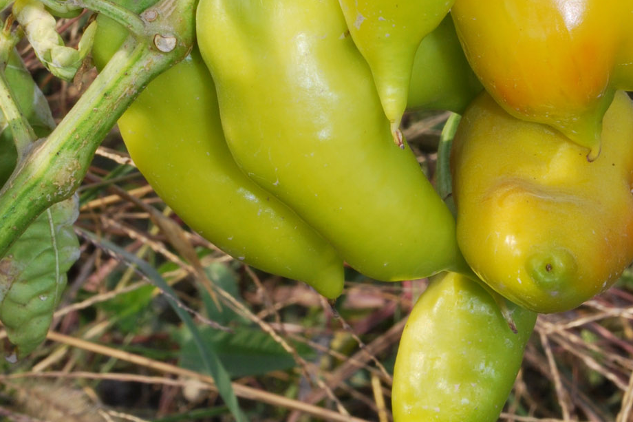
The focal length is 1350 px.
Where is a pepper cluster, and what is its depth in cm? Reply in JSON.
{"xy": [411, 36], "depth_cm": 33.9}
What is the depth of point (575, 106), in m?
0.355
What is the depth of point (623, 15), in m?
0.353
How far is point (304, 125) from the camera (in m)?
0.345
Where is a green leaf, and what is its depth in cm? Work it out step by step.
Location: (35, 276)
Edges: (17, 354), (64, 200)
Size in pixels = sqrt((64 - 17)**2 + (354 - 200)**2) = 161 px
Physical size ~ 4.6 cm
Distance = focal length * physical size / size in pixels = 1350 * 4.6 / 161 = 38.6 cm
